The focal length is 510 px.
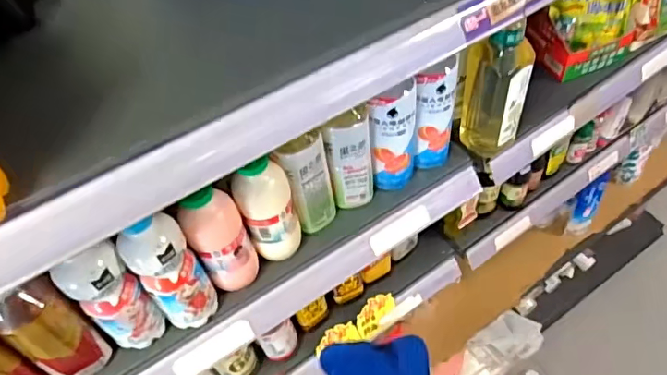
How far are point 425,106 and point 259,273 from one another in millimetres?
303

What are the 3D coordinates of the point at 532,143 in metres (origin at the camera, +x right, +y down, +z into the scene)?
(0.307, -0.068, 0.774)

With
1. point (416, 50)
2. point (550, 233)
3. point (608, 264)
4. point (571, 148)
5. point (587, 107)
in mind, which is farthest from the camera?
point (608, 264)

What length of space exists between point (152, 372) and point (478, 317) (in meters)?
0.793

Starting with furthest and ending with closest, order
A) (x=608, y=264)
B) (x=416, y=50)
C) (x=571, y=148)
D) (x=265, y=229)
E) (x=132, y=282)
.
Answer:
1. (x=608, y=264)
2. (x=571, y=148)
3. (x=265, y=229)
4. (x=132, y=282)
5. (x=416, y=50)

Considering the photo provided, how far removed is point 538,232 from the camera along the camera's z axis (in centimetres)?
122.1

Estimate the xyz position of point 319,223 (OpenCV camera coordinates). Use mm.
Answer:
(-19, 49, 689)

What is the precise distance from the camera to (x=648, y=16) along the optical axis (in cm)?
80.4

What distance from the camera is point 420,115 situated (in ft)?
2.182

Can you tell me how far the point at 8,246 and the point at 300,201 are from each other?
321 mm

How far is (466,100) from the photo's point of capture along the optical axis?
735 millimetres

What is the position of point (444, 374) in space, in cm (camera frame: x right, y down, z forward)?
(27.4, 46.0, 125.0)

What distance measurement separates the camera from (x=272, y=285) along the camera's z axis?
0.666 m

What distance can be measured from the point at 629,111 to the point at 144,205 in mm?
975

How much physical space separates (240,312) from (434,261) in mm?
443

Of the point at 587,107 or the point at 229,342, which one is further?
the point at 587,107

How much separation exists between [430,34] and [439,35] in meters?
0.010

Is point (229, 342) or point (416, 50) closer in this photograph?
point (416, 50)

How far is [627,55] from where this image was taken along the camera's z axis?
83.0 cm

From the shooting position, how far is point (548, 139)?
2.572 ft

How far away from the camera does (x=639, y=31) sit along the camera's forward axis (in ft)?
2.675

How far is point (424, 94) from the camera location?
64.3 centimetres

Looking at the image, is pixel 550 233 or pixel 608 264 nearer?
pixel 550 233
